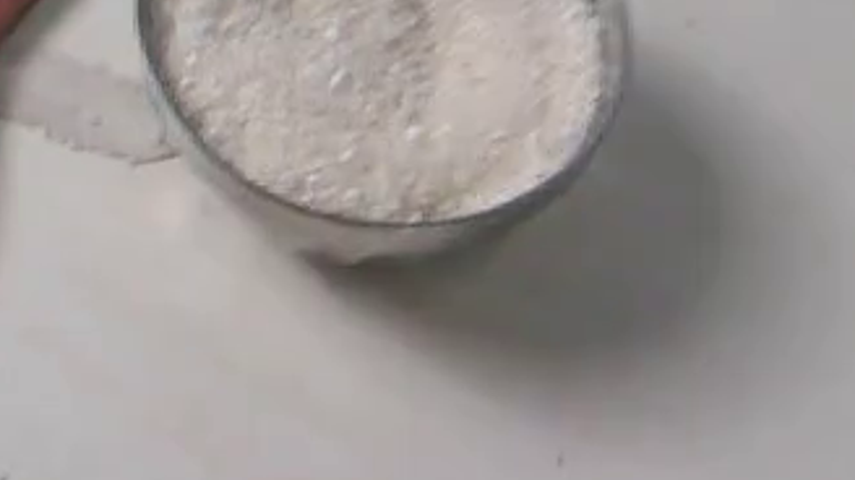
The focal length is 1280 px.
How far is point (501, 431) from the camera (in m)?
0.37
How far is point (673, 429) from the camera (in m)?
0.37
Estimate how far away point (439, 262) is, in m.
0.40
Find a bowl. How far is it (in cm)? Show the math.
Pixel: (337, 238)
Edge pixels: (147, 68), (627, 14)
Size in the image = √((627 - 147)² + (68 - 14)²) = 483 px
Actual size ≈ 13.6 cm
Distance = focal length × actual size / size in the image = 1280 × 13.6 / 483 = 36.0 cm
